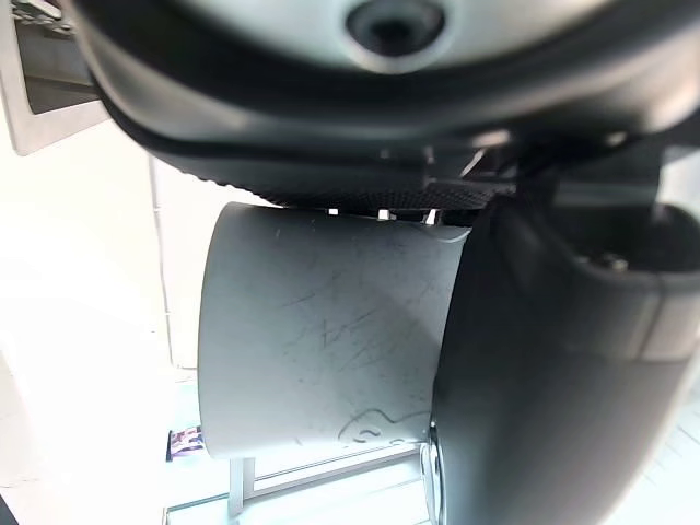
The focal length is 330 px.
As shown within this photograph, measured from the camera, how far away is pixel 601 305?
4.1 centimetres

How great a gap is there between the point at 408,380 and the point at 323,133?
0.053 meters

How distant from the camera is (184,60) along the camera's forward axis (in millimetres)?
44

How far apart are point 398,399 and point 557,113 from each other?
60 millimetres

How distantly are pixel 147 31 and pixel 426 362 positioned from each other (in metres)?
0.073

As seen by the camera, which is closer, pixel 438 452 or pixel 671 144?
pixel 671 144

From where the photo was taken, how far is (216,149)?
0.178 feet

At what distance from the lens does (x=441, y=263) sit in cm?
7.7

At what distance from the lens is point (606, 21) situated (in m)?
0.040

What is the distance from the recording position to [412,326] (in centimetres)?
7.4

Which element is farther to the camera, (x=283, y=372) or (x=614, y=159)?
(x=283, y=372)

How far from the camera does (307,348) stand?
7.2cm

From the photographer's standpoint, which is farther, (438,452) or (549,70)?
(438,452)

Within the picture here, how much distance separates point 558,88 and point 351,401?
67 mm

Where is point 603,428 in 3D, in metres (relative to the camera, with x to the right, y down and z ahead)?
(0.034, 0.021, 0.046)

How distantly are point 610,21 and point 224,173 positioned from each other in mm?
62

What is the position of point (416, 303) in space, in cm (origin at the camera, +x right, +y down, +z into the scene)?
(1.2, 0.6, 7.4)

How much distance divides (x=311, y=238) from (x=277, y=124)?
0.031m

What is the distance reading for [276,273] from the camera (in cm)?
7.3

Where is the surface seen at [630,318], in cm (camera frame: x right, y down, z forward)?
(3.3, 0.5, 4.0)

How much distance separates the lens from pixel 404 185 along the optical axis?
0.198ft
